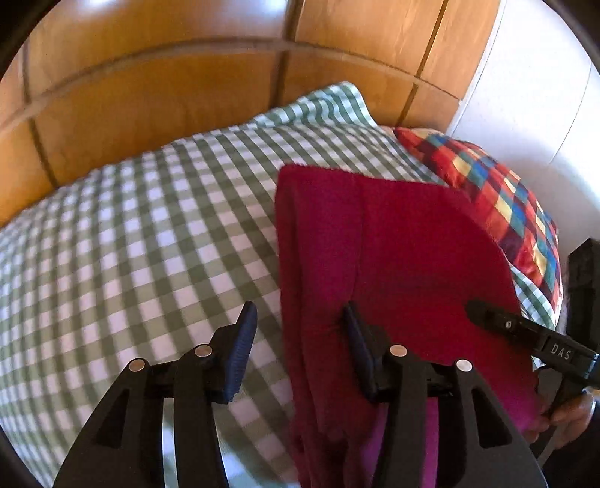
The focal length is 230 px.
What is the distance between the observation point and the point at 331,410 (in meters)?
0.085

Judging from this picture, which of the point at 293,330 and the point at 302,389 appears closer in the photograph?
the point at 302,389

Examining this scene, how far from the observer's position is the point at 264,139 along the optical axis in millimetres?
293

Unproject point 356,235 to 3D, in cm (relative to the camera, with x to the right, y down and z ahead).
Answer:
(3.8, -0.9, 15.1)

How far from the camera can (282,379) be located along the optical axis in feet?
0.418

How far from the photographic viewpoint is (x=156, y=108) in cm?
23.4

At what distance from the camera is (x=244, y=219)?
20.1 cm

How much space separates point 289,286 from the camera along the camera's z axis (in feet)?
0.445

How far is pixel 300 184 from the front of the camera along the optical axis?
6.51 inches

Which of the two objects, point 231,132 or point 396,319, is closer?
point 396,319

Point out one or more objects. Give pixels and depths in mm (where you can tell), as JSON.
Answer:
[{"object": "multicoloured checked pillow", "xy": [499, 203]}, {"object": "crimson garment", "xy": [394, 263], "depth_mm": 149}, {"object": "white wall", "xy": [533, 94]}, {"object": "green-and-white checked bed cover", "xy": [150, 225], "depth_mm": 175}]

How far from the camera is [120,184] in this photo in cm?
19.7

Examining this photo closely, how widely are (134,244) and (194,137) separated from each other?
19.4 cm

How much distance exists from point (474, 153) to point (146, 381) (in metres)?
0.590

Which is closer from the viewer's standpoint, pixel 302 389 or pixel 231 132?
pixel 302 389

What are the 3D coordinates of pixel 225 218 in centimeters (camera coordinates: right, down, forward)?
(-6.7, -2.8, 19.7)

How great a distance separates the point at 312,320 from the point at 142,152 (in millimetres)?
342

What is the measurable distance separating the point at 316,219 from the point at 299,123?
284mm
